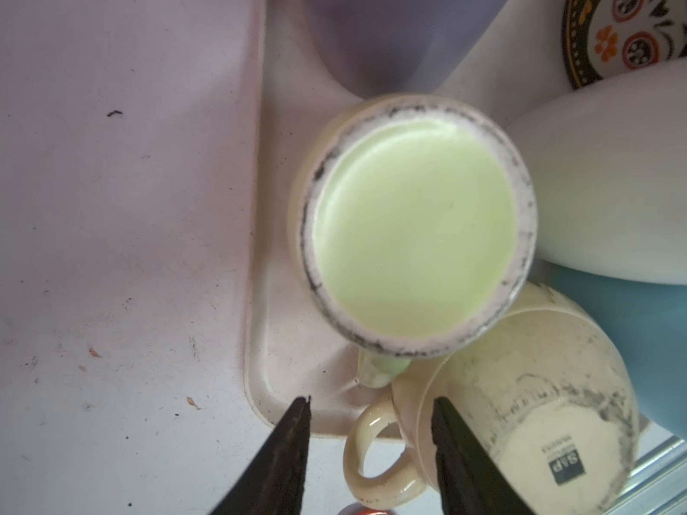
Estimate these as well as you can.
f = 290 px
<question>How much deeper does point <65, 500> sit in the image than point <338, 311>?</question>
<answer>14.2 centimetres</answer>
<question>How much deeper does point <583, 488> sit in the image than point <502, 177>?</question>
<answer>3.0 centimetres</answer>
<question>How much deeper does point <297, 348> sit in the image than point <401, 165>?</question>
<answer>12.0 centimetres</answer>
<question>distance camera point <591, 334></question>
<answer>10.0 centimetres</answer>
